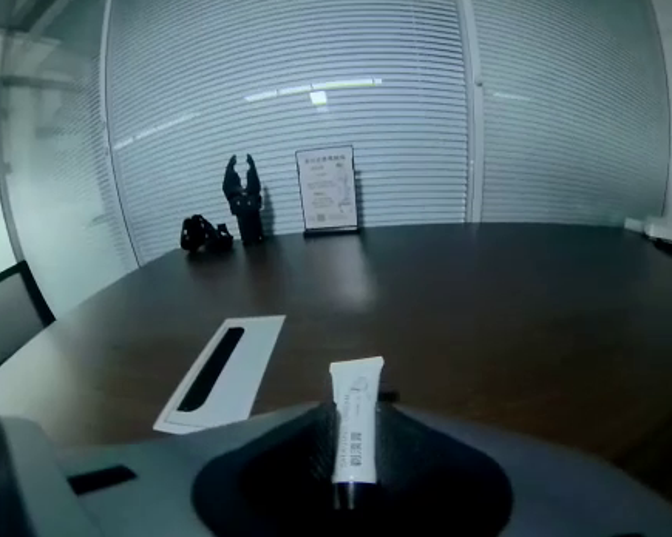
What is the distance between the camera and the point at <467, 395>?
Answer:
14.3 cm.
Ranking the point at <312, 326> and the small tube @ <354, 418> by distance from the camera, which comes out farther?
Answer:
The point at <312, 326>.
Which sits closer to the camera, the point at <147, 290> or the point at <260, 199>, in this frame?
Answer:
The point at <147, 290>.
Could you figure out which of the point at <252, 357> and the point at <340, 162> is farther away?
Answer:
The point at <340, 162>.
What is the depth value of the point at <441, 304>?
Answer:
26.6 cm.
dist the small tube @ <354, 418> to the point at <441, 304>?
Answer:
20.9 cm.
